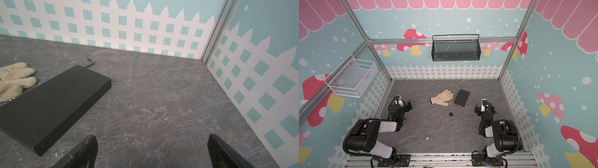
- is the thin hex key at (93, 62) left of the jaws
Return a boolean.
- true
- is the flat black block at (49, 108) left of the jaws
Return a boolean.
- true
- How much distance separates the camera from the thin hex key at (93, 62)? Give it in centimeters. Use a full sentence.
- The distance between the lens and the thin hex key at (93, 62) is 34.6cm.
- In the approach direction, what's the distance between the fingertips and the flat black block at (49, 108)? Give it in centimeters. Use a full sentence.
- Along the tool axis, the flat black block at (49, 108) sits beyond the tool tip by 8.8cm.
